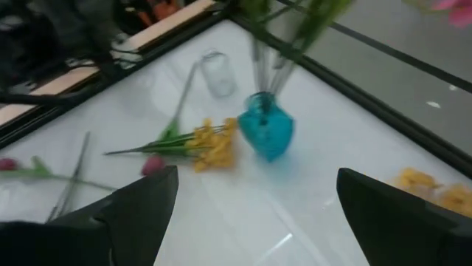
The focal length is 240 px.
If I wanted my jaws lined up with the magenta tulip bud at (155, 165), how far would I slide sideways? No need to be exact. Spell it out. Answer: Sixteen centimetres left
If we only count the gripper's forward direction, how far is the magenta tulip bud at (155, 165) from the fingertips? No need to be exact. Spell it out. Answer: Twenty-eight centimetres
